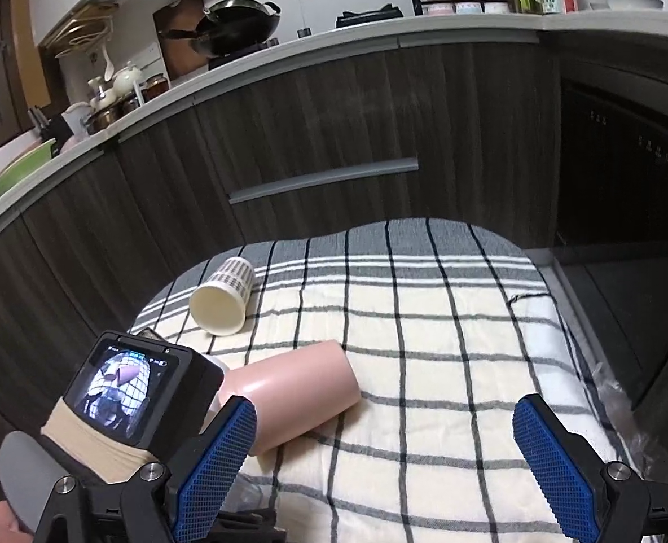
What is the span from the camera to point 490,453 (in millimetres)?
217

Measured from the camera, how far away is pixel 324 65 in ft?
2.608

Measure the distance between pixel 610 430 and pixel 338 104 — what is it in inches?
35.57

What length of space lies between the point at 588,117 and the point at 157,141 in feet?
3.953

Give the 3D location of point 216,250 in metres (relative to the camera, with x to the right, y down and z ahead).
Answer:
(-0.427, -0.081, 1.212)

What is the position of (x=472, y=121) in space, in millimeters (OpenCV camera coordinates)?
(351, -407, 812)

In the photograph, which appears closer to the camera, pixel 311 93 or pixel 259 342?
pixel 259 342

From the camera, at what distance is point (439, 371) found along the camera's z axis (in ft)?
0.968

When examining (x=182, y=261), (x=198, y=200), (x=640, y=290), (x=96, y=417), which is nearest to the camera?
(x=96, y=417)

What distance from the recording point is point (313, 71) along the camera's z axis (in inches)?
31.84

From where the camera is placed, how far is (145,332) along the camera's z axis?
379 millimetres

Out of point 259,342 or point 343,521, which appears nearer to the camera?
point 343,521

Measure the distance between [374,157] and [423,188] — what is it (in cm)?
16.7

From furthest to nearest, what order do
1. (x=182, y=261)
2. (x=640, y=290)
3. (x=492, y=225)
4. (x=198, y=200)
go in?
(x=182, y=261) → (x=198, y=200) → (x=492, y=225) → (x=640, y=290)

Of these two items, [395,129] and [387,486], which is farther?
[395,129]

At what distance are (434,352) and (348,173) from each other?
74.8 cm

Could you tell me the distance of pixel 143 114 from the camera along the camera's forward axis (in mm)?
905

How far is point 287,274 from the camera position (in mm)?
492

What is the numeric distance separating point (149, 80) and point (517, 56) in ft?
4.802

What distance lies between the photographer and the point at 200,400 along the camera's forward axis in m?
0.144

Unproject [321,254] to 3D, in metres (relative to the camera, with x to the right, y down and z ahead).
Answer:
(-0.018, -0.024, 0.509)

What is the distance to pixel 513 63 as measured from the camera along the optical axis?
0.688 m

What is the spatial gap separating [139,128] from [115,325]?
0.642 meters
